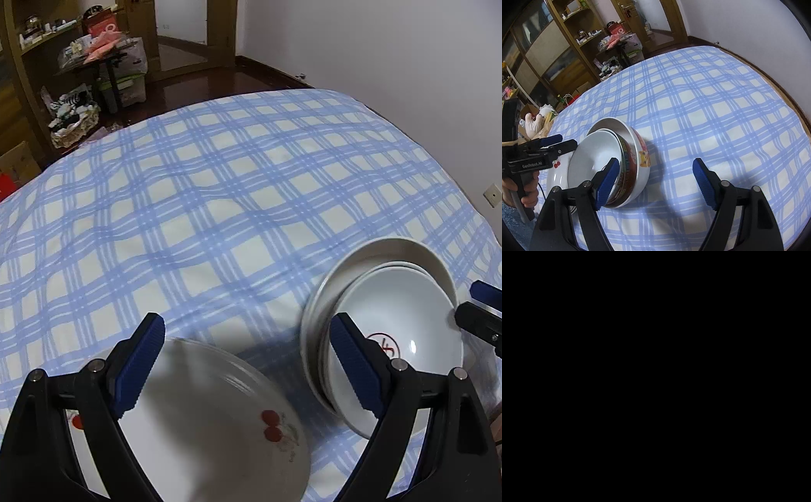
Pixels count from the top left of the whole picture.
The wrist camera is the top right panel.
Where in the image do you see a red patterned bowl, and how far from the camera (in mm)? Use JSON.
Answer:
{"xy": [625, 170], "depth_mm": 121}

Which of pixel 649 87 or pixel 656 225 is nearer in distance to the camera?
pixel 656 225

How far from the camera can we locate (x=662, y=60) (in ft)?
1.22

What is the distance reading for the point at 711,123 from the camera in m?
0.18

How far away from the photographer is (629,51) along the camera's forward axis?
129.7 cm

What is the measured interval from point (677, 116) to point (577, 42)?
4.754 feet

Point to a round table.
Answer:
[788, 108]

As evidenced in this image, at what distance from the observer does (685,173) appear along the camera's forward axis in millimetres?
155

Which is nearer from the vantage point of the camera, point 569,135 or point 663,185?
point 663,185

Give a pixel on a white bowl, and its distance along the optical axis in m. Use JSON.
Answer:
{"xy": [592, 159], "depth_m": 0.177}

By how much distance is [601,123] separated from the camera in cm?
17.8

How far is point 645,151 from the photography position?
14.3 cm

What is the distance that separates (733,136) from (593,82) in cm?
161.1

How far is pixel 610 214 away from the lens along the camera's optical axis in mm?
155

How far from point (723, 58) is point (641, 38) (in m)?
1.75

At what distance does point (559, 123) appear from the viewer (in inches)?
17.27

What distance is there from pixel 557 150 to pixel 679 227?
201mm

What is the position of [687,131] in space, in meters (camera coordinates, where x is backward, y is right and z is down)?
(-0.193, 0.052, 0.006)

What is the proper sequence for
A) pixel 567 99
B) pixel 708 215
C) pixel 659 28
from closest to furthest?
1. pixel 708 215
2. pixel 567 99
3. pixel 659 28

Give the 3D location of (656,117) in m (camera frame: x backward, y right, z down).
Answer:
(-0.230, 0.002, -0.021)

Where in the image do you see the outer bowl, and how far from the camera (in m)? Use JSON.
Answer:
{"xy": [643, 155], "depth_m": 0.134}
